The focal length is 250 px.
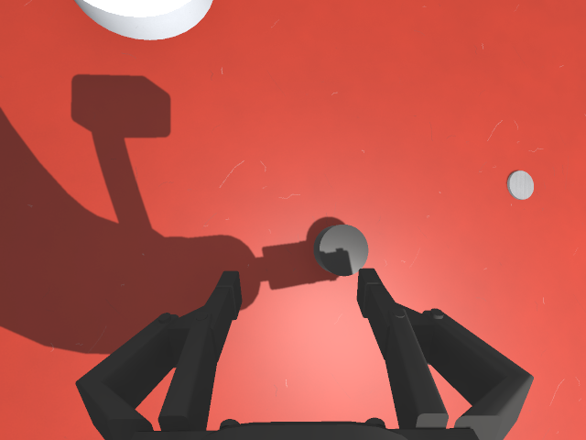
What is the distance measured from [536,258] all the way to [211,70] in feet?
0.90

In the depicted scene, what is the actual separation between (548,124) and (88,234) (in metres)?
0.34

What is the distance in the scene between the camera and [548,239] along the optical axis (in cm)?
20.1

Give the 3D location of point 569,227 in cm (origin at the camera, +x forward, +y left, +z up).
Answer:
(20.5, -22.3, -0.6)

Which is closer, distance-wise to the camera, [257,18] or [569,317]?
[257,18]

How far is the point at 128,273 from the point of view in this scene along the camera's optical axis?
149mm

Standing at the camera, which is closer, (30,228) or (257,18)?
(30,228)

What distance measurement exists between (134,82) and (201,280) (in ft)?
0.42

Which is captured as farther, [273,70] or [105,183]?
[273,70]

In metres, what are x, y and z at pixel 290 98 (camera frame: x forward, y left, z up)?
(0.173, 0.002, 0.083)

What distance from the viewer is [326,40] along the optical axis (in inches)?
7.09

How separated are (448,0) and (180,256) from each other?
27.6 centimetres

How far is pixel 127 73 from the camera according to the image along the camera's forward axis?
156 mm

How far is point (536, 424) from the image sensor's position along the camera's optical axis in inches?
7.40

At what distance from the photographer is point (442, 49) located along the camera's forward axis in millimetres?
196

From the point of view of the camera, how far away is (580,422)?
7.66 inches

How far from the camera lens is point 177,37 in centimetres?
16.3

